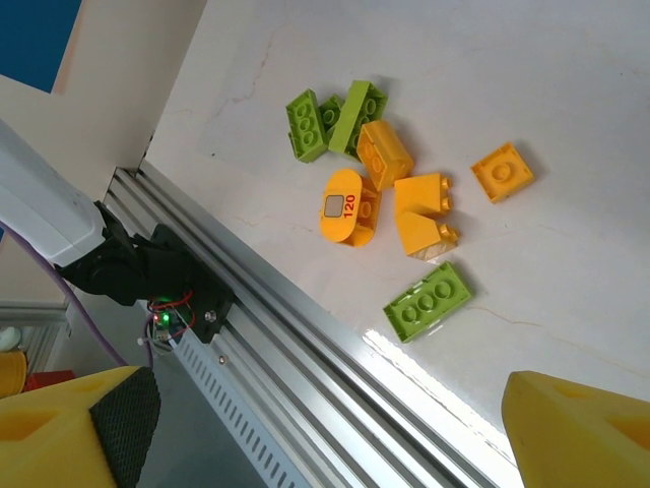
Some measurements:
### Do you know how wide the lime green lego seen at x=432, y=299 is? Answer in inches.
1.3

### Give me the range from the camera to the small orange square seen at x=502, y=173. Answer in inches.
10.9

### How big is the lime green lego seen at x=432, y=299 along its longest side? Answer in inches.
2.5

